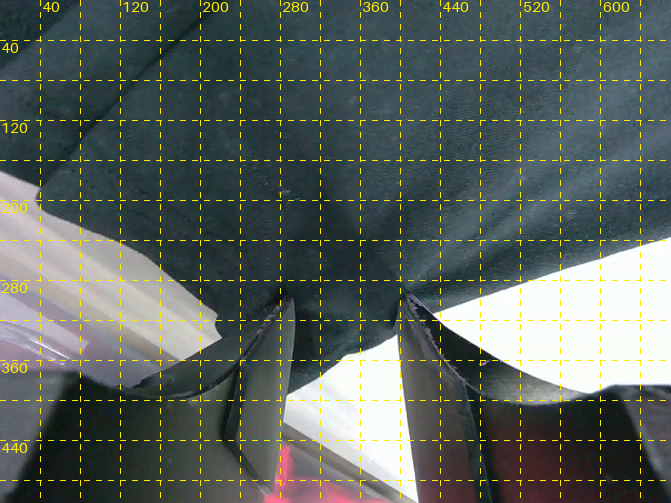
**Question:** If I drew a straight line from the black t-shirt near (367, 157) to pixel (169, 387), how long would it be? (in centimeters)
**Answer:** Measured point to point, the black t-shirt near (367, 157) and pixel (169, 387) are 7.5 cm apart.

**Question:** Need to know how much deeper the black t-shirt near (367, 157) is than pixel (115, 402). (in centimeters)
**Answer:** Compared with pixel (115, 402), the black t-shirt near (367, 157) is farther from the lens by 6.9 cm.

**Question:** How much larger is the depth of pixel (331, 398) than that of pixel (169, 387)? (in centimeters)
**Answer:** Measured from the camera, pixel (331, 398) sits behind pixel (169, 387) by 12.3 cm.

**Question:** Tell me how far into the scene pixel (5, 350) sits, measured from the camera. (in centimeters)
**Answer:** Pixel (5, 350) sits 16.4 cm from the camera.

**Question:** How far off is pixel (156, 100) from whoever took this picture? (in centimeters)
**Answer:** The picture puts pixel (156, 100) at a depth of 9.8 cm.

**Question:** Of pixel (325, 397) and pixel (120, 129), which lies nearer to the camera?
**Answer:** Between pixel (325, 397) and pixel (120, 129), the lens is nearest to pixel (120, 129).

